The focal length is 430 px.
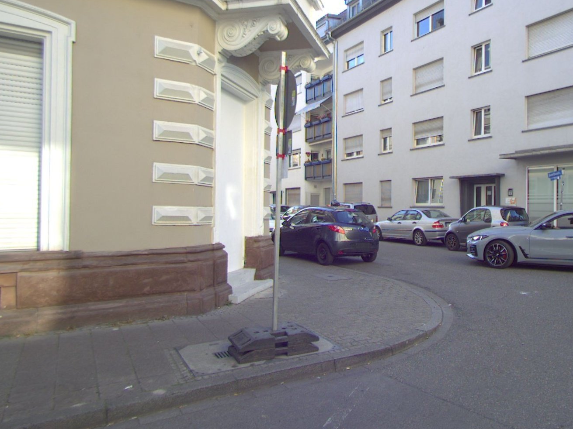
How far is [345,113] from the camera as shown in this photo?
88.3 ft

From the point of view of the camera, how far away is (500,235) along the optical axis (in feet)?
32.7

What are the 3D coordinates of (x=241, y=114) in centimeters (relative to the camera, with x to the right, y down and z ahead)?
(-81, -178, 810)

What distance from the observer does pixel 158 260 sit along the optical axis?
231 inches

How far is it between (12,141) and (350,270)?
6694 millimetres

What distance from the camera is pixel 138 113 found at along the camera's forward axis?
5.81 m

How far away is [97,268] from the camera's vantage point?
5604mm

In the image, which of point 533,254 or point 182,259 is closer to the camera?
point 182,259

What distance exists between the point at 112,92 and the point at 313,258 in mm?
7429

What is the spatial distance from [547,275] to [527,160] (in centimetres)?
875

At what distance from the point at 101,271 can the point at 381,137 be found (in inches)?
849

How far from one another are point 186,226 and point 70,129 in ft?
5.82

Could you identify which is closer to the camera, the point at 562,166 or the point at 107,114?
the point at 107,114

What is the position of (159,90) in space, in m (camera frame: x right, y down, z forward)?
(-1.65, -1.57, 5.89)

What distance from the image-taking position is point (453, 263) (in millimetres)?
10374

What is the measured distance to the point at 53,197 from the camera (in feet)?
18.0

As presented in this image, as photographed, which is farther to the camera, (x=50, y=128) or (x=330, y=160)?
(x=330, y=160)

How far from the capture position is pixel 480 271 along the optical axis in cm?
927

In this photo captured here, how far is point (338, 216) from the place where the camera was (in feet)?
39.7

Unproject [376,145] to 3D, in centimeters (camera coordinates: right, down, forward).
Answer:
(517, -383, 2411)

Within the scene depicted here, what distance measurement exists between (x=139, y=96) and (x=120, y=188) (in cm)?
117

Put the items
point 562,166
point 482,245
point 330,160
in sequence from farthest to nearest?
point 330,160 > point 562,166 > point 482,245

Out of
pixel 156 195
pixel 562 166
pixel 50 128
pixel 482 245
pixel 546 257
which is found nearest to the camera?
pixel 50 128
